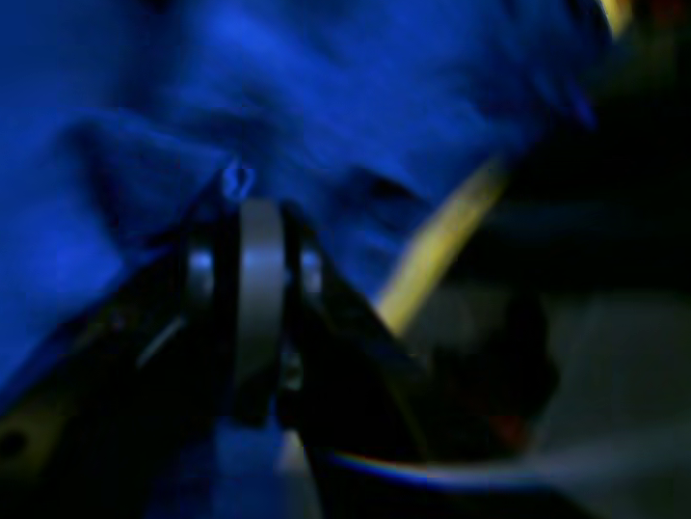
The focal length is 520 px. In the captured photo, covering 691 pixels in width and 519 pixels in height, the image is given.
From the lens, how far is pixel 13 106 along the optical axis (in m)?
0.101

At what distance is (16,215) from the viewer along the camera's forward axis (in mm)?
101

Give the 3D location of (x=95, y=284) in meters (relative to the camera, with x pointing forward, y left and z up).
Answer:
(0.115, 0.058, -0.006)

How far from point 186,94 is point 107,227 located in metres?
0.042

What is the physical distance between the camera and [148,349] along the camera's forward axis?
78 millimetres

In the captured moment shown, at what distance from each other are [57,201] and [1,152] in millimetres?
15

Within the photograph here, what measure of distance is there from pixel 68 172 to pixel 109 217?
0.014 metres

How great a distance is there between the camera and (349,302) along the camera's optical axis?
91mm

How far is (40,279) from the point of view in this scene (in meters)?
0.104

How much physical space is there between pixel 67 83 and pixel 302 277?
0.241ft

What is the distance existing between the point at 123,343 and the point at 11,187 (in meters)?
0.054

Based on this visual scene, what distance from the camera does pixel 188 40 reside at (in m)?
0.134

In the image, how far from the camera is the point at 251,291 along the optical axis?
94mm

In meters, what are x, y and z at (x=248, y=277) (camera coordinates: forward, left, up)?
(0.094, 0.018, -0.003)

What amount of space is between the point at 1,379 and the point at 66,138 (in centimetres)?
5.5

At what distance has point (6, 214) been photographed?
99 millimetres

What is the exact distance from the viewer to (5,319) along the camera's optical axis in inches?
3.84

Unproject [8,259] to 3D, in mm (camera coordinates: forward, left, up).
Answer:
(99, 70, 0)
